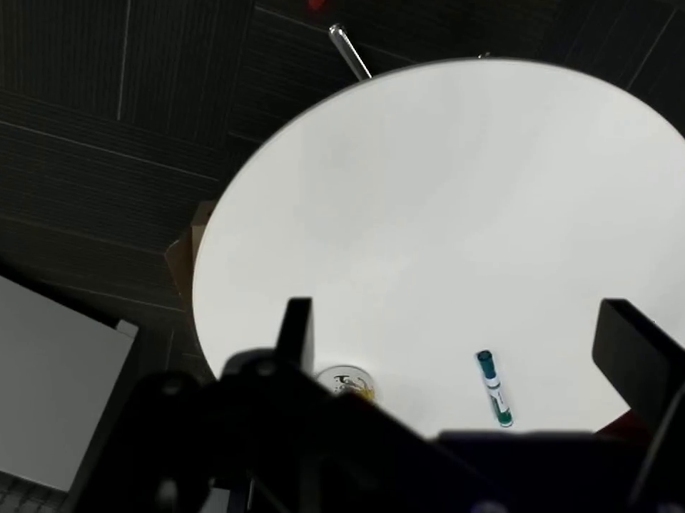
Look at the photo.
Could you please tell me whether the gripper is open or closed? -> It is open.
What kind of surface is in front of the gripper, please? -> It is a white table with a rounded edge, standing on a dark floor.
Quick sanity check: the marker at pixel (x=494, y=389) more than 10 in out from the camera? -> yes
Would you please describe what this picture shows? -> A robot's gripper is seen over a white rounded table holding a marker and a partly hidden round item, with a dark floor and a pale grey flat-topped object nearby.
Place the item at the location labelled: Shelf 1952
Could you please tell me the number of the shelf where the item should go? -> The item should go on shelf 1952.
